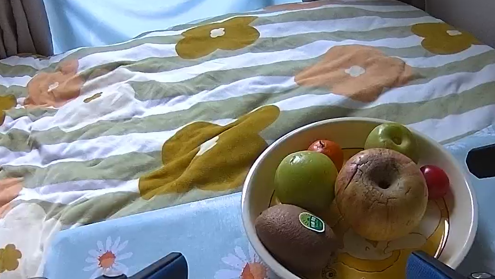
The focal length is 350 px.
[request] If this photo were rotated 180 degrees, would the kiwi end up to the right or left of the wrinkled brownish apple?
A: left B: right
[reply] B: right
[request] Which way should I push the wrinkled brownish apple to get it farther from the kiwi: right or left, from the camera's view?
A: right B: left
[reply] A: right
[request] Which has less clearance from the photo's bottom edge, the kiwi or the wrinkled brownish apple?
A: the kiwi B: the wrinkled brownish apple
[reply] A: the kiwi
